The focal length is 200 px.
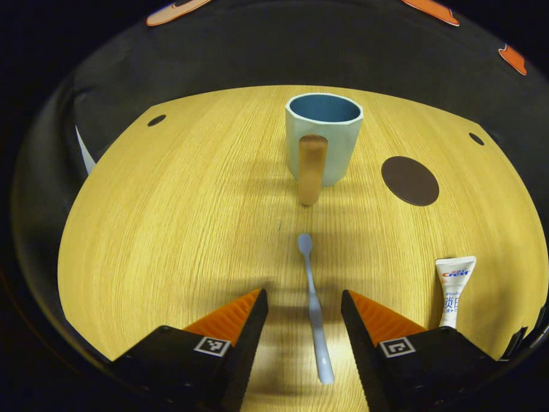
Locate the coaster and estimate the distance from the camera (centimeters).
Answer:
(410, 181), 22.0 centimeters

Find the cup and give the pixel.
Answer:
(323,135)

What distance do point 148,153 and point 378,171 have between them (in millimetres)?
415

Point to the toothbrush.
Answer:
[314, 305]

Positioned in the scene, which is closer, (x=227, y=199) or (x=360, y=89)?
(x=227, y=199)

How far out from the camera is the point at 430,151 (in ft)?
0.823

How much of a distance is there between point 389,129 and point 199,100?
0.460m

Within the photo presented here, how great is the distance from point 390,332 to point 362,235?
5.29 inches

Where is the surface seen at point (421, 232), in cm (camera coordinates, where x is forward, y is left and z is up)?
(18.1, -17.2, -3.4)

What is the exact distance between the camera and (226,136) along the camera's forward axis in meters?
0.305

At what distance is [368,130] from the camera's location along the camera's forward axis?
286 millimetres

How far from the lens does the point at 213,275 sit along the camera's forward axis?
0.186 m

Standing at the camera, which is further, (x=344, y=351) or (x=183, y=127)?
(x=183, y=127)

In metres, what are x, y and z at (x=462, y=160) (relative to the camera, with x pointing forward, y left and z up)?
(0.234, -0.358, 0.108)

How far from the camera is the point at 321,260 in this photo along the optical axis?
0.182 meters

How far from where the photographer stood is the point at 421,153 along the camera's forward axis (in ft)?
0.819

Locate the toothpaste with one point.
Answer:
[453,290]

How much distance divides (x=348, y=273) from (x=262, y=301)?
0.092 m

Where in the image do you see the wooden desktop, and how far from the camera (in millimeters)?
(171, 220), 227 millimeters

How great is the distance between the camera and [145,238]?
0.218 meters

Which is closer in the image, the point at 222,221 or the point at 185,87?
the point at 222,221

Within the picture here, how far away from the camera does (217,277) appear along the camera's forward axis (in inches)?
7.28
